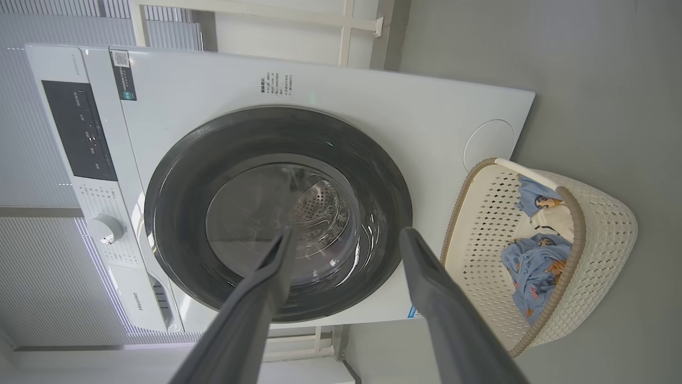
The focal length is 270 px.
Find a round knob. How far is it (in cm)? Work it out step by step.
Position in the image: (104, 228)
Edge pixels: (97, 215), (114, 242)
Size in pixels = sqrt((114 - 97)**2 + (242 - 215)**2) = 32 px
Real size ~ 5.1 cm
Depth = focal length * real size / size in pixels = 270 * 5.1 / 32 = 43.0 cm
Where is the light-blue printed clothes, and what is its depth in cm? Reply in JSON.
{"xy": [533, 267], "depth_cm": 39.0}
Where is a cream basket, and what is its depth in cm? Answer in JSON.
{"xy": [608, 224], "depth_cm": 29.5}
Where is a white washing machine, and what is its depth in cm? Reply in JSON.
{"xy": [373, 106], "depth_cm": 41.7}
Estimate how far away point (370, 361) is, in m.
1.32
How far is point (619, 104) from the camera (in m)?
0.34
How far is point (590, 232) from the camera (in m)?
0.28
